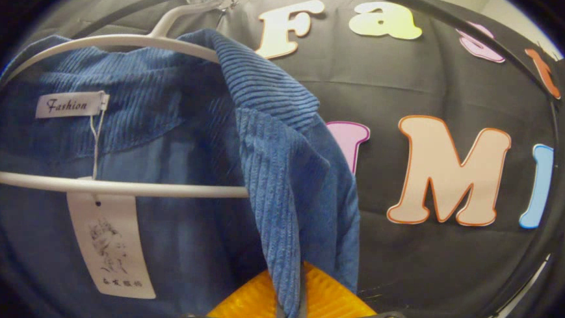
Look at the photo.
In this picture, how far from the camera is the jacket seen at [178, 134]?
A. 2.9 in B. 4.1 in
B.
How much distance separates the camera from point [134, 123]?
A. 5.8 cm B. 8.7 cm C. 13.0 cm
B.
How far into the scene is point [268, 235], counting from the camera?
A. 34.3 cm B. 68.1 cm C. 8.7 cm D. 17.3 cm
C.
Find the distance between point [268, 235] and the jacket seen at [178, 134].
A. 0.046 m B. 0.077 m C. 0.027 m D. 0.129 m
B.
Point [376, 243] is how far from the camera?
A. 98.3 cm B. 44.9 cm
B.
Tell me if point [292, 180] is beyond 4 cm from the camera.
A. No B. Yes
B.
